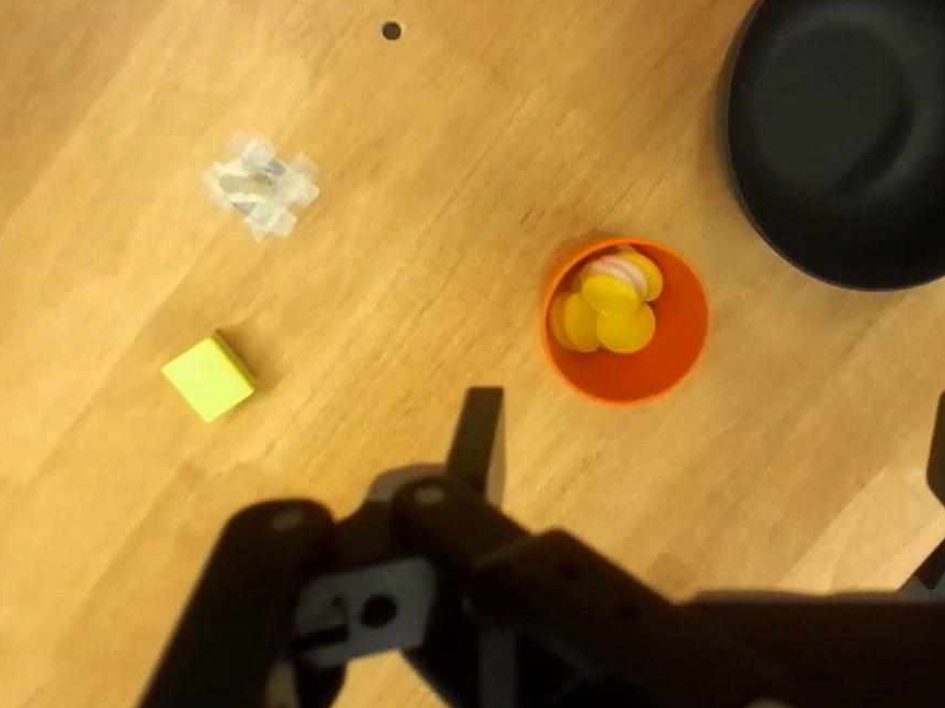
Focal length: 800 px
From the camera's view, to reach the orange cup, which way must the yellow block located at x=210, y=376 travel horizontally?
right
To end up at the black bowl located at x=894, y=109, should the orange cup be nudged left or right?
right
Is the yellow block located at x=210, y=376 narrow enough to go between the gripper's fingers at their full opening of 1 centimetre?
no
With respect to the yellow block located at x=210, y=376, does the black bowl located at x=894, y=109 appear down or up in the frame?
up
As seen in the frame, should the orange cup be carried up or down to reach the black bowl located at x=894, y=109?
up
